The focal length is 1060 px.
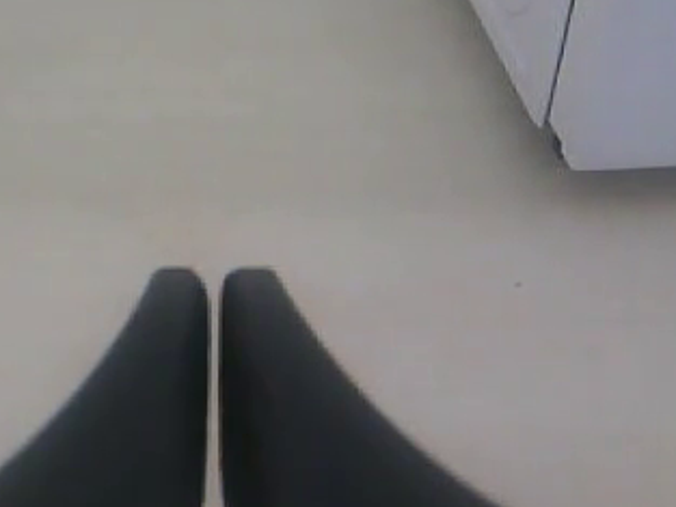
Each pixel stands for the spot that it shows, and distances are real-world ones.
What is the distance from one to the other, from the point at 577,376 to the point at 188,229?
14.6cm

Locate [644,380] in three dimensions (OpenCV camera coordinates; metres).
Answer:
(0.097, 0.039, 0.364)

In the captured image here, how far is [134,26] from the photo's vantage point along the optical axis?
1.676 ft

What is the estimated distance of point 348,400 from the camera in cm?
9.0

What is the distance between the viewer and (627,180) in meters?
0.443

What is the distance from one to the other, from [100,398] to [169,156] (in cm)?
35.5

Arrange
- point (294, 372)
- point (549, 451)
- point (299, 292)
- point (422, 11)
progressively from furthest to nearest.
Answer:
point (422, 11) > point (299, 292) > point (549, 451) > point (294, 372)

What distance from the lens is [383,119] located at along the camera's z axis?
1.521 feet

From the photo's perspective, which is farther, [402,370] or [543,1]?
[543,1]

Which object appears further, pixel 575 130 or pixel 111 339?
pixel 575 130

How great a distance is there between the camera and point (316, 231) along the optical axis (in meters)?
0.406

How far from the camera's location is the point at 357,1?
0.542 m

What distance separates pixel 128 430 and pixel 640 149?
355 mm

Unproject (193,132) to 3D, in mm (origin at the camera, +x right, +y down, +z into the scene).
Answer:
(-61, -51, 449)

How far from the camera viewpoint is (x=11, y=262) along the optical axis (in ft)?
1.256

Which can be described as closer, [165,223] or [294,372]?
[294,372]

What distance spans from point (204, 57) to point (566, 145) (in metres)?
0.177

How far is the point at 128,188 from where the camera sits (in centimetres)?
41.8

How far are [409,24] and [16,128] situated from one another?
0.202 meters

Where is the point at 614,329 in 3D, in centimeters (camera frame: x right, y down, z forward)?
(9.2, 2.4, 38.0)

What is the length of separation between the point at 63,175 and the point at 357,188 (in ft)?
0.389

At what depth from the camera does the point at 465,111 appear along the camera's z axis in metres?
0.473

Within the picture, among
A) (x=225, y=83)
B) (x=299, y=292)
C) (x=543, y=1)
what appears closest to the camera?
(x=299, y=292)
